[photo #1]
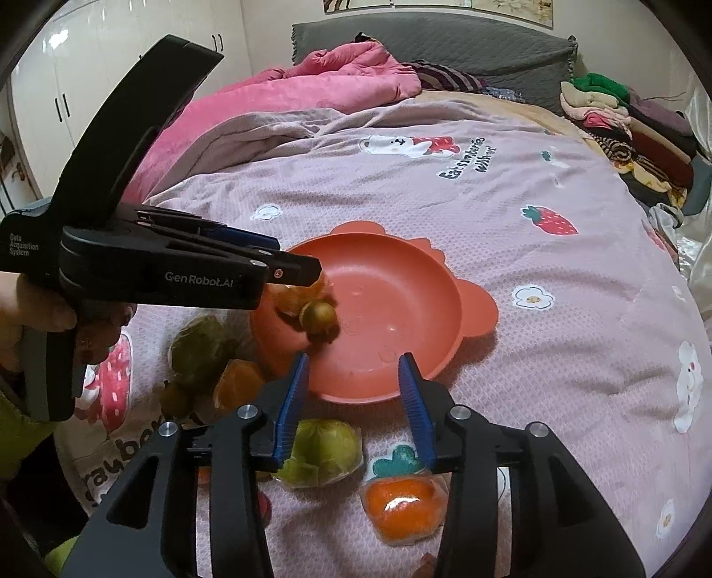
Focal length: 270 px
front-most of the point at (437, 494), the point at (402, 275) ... the point at (437, 494)
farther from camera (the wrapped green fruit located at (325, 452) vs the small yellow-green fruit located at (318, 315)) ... the small yellow-green fruit
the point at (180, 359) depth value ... 15cm
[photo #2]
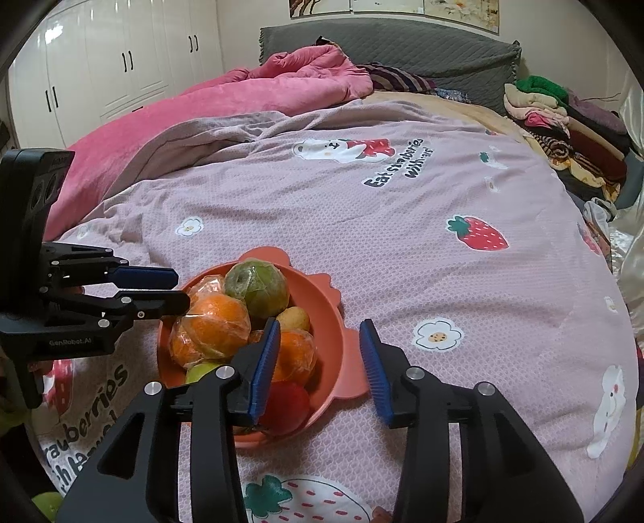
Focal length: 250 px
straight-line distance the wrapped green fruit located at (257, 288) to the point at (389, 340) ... 9cm
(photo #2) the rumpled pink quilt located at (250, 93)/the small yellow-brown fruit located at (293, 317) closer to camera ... the small yellow-brown fruit
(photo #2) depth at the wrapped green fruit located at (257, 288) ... 15cm
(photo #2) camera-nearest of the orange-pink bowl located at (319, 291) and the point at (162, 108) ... the orange-pink bowl located at (319, 291)
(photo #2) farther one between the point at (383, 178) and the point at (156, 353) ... the point at (383, 178)
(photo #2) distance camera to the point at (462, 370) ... 13cm
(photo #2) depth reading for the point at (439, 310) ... 16cm
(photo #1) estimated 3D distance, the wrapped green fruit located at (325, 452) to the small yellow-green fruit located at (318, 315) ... 9cm
